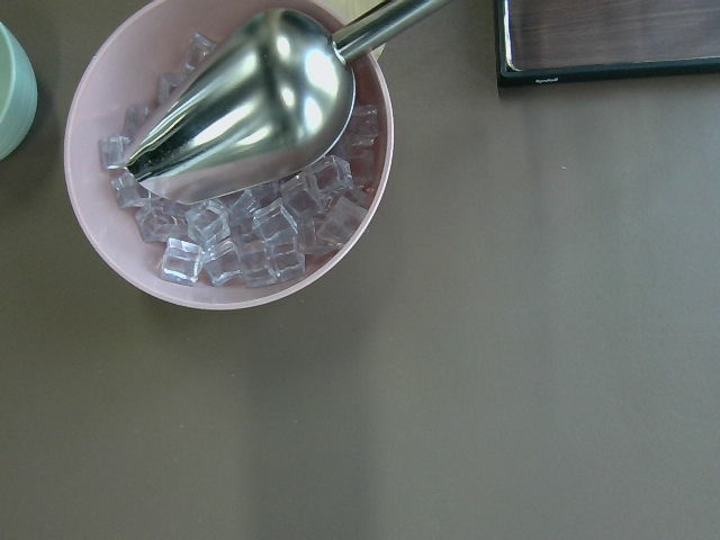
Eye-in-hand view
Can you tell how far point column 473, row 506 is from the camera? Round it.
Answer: 36 centimeters
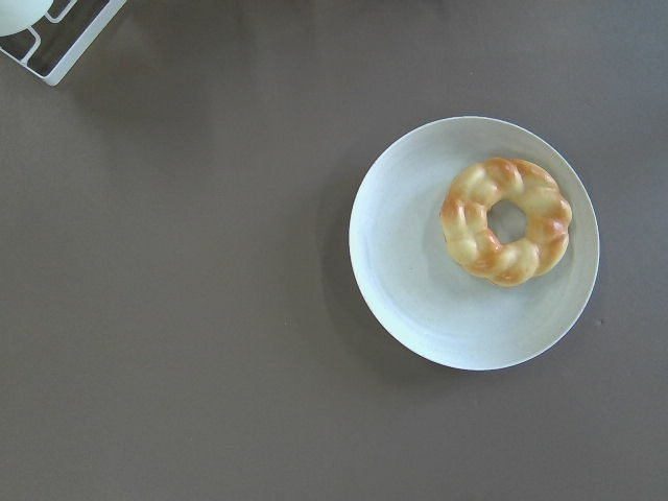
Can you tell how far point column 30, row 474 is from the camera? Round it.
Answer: 35 centimeters
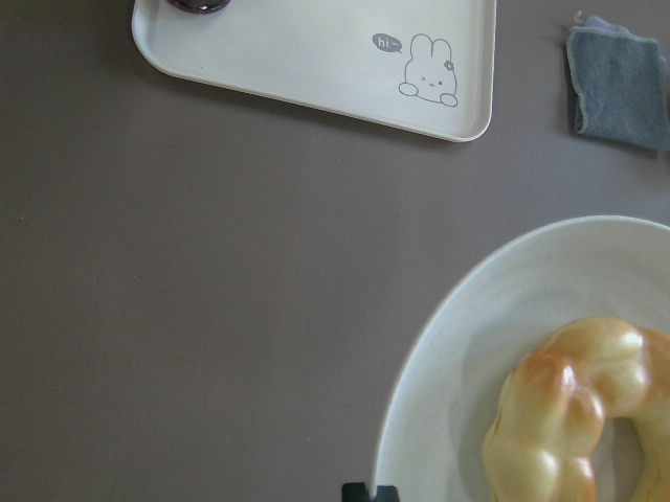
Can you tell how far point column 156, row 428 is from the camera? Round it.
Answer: 32 centimeters
